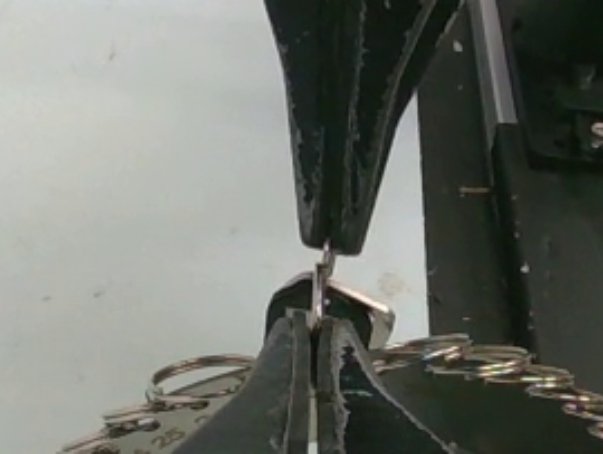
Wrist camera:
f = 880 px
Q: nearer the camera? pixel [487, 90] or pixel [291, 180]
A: pixel [291, 180]
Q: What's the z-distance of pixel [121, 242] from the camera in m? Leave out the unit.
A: 0.383
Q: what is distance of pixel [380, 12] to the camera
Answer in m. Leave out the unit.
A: 0.134
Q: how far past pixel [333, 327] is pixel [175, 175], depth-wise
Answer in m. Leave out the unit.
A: 0.274
